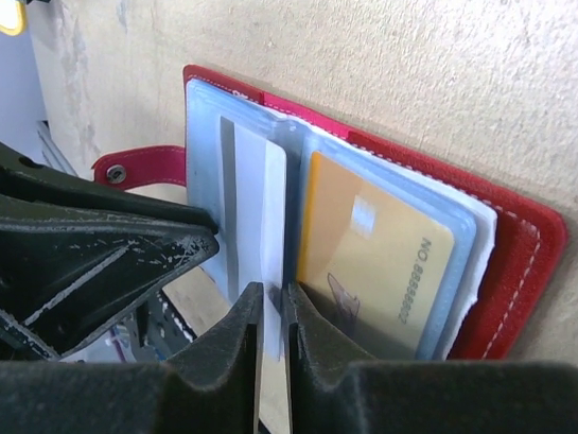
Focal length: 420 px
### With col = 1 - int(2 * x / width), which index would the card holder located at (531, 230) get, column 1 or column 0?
column 0

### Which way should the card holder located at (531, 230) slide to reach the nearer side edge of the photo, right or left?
right

